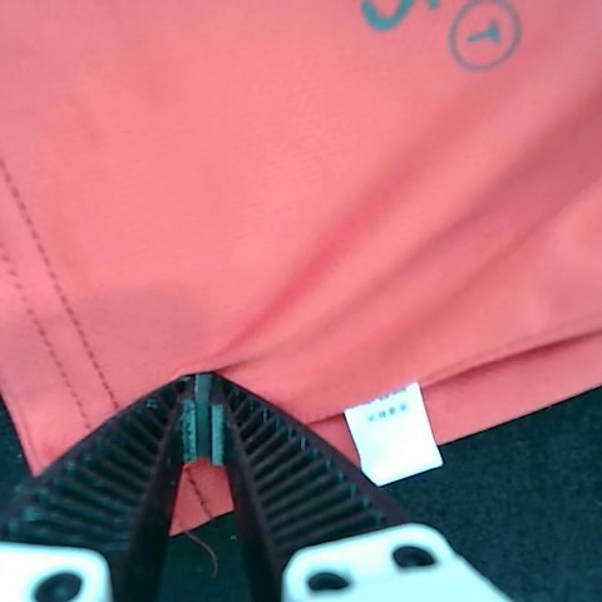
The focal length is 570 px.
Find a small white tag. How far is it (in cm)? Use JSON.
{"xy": [389, 427], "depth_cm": 13.9}
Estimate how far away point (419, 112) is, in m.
0.13
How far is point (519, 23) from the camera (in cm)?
12.7
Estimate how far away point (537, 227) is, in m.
0.14
